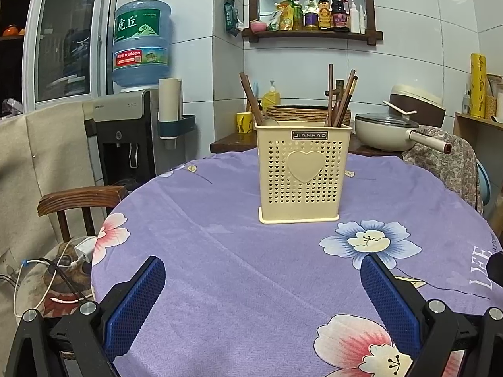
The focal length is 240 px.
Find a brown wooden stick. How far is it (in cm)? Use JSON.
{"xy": [251, 99], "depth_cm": 37.1}
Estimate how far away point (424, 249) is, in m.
0.29
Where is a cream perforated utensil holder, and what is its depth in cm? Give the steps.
Location: (302, 157)
Edges: (259, 172), (344, 170)
Size in the image = √((344 − 259)² + (172 − 170)²) = 85 px
Physical size ≈ 13.1 cm
Distance from the camera = focal length × physical size / size in the image = 240 × 13.1 / 85 = 37.0 cm
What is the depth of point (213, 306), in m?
0.23
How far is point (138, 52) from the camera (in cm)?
76.8
